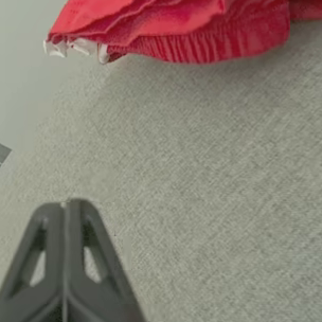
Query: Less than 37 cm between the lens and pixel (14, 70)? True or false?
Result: False.
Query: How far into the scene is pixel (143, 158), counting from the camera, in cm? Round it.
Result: 28 cm.
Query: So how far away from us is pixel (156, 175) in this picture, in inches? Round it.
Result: 10 in.
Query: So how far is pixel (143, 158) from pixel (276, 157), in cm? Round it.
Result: 8 cm.
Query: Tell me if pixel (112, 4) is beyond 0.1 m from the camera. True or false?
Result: True.
